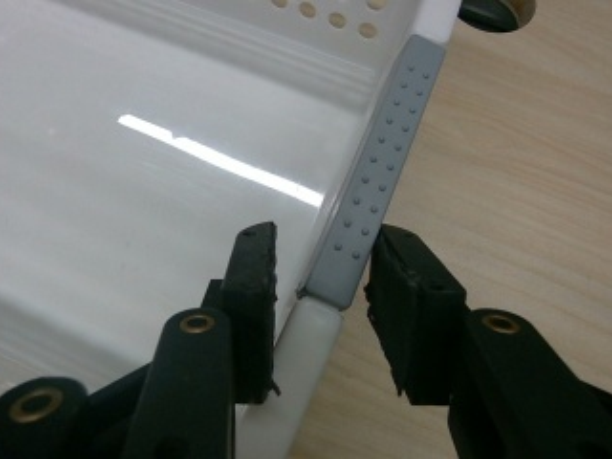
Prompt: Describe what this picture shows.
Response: A black two-fingered gripper is open around the rim of a white plastic container with a grey dotted grip, on a light wood-grain surface.

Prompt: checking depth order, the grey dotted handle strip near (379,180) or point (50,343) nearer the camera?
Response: the grey dotted handle strip near (379,180)

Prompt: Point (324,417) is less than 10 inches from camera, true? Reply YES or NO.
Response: YES

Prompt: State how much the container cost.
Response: I can't tell the container's price from the photo.

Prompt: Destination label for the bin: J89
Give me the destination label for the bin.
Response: The bin's destination label is J89.

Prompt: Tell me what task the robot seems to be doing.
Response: The gripper seems to be lining up to grasp the edge of a container by its handle.

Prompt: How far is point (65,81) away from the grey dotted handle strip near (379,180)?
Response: 7.4 inches

